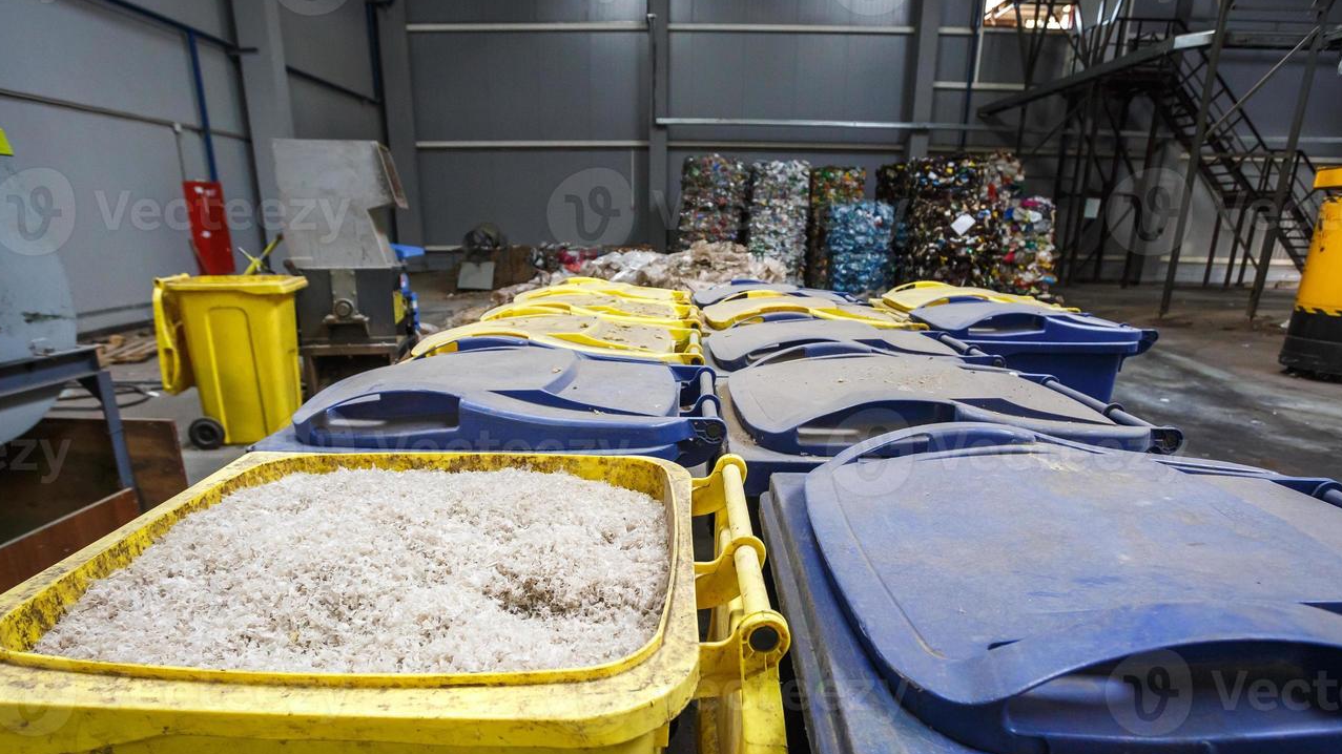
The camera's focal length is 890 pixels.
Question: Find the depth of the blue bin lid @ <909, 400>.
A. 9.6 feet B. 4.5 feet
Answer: B

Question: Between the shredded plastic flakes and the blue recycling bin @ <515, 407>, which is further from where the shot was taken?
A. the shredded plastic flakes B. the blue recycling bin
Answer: B

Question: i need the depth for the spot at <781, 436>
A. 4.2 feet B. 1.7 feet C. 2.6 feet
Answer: A

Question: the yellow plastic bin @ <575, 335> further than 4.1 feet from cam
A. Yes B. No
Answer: A

